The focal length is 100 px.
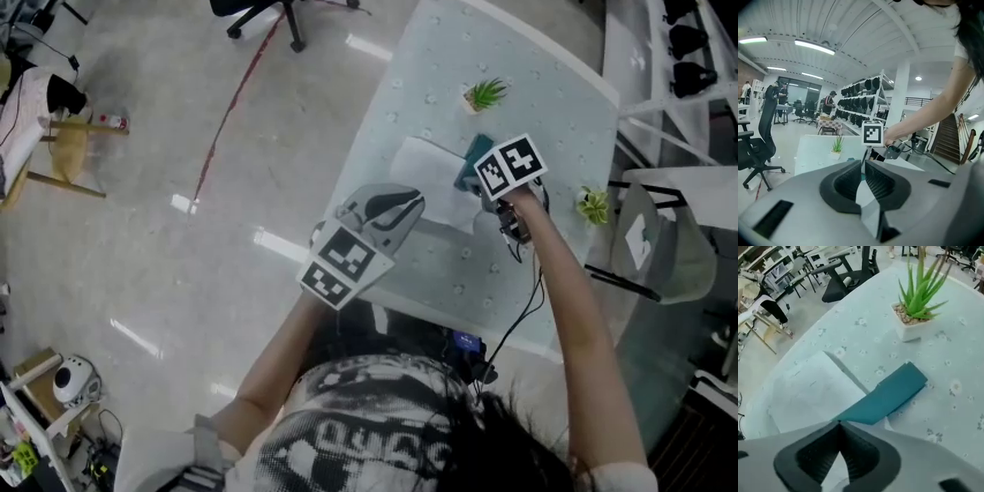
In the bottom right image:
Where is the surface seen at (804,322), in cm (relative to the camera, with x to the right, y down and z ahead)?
(-93.6, -80.5, 151.0)

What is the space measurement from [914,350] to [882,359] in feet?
0.18

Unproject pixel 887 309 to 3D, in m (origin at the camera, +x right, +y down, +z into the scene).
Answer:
(0.057, -0.121, 0.200)

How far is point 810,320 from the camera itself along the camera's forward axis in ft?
4.93

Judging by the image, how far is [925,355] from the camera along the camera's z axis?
0.509ft

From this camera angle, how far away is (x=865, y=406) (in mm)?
95

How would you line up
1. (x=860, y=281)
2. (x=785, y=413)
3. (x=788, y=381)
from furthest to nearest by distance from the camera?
1. (x=860, y=281)
2. (x=788, y=381)
3. (x=785, y=413)

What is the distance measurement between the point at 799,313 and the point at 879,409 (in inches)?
89.14

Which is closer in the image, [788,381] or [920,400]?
[920,400]

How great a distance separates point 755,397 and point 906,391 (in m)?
0.35

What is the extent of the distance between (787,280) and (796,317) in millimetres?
1939

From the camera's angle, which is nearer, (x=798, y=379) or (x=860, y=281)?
(x=798, y=379)

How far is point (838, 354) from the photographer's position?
0.18 m

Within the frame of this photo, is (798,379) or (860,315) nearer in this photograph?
(798,379)

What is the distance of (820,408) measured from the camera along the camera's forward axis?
0.502 feet

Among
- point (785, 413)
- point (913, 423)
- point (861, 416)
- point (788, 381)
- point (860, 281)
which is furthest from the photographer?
point (860, 281)

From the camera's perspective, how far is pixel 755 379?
1.28 meters

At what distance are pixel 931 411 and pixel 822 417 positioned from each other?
159 mm

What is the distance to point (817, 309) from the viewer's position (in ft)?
5.15

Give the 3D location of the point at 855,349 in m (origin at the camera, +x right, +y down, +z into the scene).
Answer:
(-0.009, -0.034, 0.180)

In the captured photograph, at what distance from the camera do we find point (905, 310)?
12.5 centimetres

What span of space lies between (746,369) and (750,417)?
258.2 centimetres

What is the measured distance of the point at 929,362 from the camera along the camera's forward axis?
0.15m
